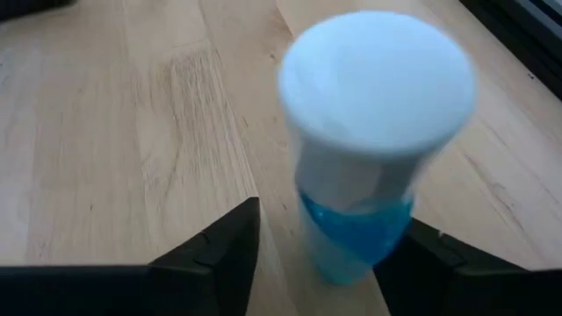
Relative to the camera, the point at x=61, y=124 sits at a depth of 14 centimeters.
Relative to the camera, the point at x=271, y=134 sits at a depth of 14 centimeters.
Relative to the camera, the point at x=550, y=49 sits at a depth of 14 centimeters.
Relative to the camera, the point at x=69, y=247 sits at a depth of 11 centimeters.
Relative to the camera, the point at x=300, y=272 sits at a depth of 11 centimeters.
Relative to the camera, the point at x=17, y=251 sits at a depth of 11 centimeters.
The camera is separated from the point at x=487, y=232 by 11 centimeters.
